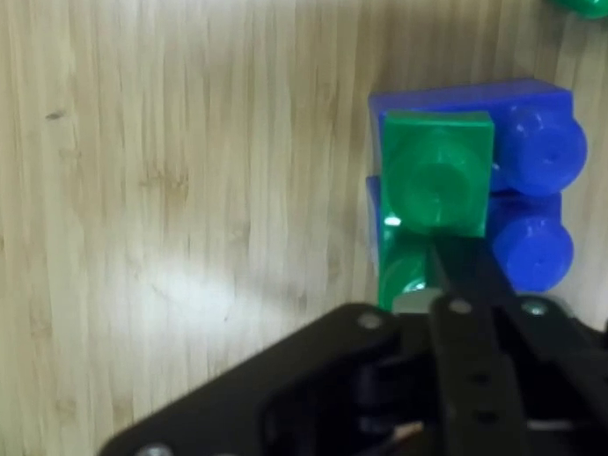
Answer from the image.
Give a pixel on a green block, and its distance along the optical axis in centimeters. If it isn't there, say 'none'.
x=438, y=178, 16 cm
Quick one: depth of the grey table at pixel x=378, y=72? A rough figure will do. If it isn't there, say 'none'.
none
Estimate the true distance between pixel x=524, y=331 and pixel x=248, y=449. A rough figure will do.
6 cm
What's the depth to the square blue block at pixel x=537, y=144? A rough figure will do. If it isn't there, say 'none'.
18 cm
